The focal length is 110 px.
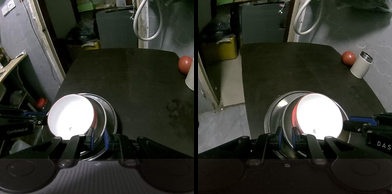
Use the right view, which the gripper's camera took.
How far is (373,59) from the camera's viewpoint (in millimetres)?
378

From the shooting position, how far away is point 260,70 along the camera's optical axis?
0.33 meters

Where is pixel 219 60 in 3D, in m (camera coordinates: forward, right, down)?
(1.366, -1.156, -0.580)

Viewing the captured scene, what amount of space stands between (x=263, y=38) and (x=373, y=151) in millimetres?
1191

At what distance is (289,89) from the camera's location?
0.30 meters

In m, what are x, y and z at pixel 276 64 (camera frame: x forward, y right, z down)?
(0.359, -0.059, -0.110)

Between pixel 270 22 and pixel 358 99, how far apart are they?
3.251 feet

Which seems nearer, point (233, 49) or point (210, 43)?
point (210, 43)

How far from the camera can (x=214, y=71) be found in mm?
1275

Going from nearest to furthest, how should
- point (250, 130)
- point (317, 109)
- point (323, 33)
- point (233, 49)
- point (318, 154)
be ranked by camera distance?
point (318, 154) < point (317, 109) < point (250, 130) < point (323, 33) < point (233, 49)

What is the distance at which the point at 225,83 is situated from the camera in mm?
1182

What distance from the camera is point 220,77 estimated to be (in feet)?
4.03

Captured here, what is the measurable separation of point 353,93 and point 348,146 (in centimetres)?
33.0

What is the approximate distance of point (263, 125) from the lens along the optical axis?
0.22 meters

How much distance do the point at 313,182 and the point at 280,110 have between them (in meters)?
0.18

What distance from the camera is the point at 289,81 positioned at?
0.32 m

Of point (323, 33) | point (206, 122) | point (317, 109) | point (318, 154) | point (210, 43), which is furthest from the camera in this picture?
point (210, 43)

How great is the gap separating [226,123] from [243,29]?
91.9cm

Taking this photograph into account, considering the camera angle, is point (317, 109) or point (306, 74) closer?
point (317, 109)

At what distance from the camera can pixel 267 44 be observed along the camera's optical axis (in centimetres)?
44.3

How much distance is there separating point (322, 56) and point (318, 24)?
0.38 m

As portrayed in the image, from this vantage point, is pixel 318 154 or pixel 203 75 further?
pixel 203 75

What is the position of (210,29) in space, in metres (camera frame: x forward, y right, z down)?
(0.974, -1.113, -0.940)
